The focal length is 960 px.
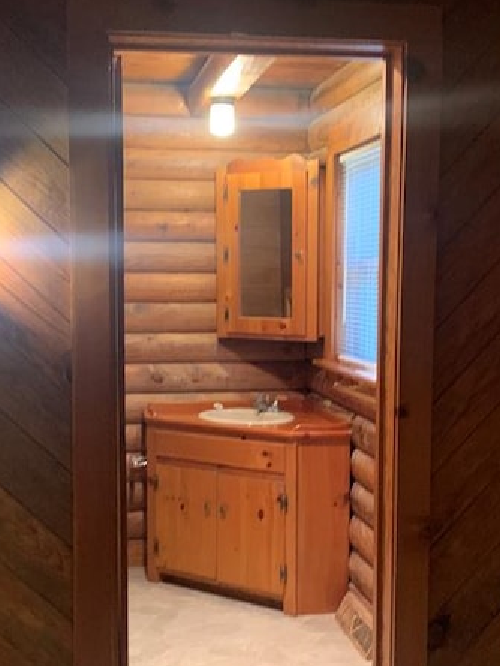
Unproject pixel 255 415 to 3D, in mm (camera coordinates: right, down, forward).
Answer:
(26, 422, 4897)

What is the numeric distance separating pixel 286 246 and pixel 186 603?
1927 mm

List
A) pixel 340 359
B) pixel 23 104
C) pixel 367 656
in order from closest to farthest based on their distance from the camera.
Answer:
pixel 23 104
pixel 367 656
pixel 340 359

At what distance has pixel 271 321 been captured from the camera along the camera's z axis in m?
5.08

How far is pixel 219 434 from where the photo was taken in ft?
15.1

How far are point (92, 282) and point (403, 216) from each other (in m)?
0.86

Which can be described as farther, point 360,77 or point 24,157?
point 360,77

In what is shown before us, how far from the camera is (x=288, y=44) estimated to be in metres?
2.63

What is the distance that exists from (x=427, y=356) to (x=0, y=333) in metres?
1.14

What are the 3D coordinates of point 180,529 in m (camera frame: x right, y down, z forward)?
(-0.35, 0.99, 4.79)

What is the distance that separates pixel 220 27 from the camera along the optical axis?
2561mm

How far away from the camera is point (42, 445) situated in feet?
8.21

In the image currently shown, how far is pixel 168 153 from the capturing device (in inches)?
206

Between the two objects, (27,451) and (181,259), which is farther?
(181,259)

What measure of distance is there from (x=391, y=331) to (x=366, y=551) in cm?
181

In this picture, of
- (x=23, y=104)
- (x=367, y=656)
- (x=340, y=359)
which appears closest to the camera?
(x=23, y=104)

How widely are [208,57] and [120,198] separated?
1.87 m

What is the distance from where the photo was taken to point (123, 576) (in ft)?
8.79

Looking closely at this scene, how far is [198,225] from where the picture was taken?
5288mm

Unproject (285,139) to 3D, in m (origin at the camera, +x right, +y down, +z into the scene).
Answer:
(0.19, -1.05, 5.34)

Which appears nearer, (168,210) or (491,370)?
(491,370)

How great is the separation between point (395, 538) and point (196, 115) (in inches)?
124

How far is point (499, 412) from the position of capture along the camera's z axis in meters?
2.71
